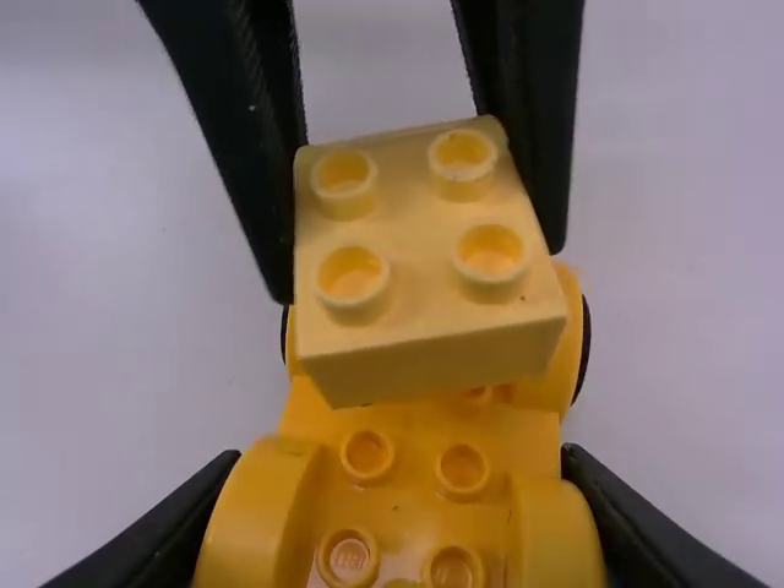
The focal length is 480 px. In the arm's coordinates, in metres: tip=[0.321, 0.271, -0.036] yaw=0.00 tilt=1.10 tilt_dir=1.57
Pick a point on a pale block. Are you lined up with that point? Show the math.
Pale block: at (429, 276)
Where the gripper would land if lowered vertically: (396, 475)
Offset right in the image ≈ 0.004 m
Offset up in the image ≈ 0.008 m
Image right, in the arm's axes = (cos(yaw), sin(yaw)) = (cos(0.00), sin(0.00)) = (1.000, 0.000)
Image up, in the arm's axes = (-sin(yaw), cos(yaw)) = (0.000, 1.000)
Move = offset right × image right + offset up × image up = 0.004 × (1.000, 0.000) + 0.008 × (0.000, 1.000) = (0.004, 0.008) m
Target = tip + move = (0.321, 0.271) + (0.004, 0.008) = (0.325, 0.279) m
Distance to move = √(0.004² + 0.008²) = 0.009 m
Lined up (within 0.02 m)? 0.009 < 0.02, so yes
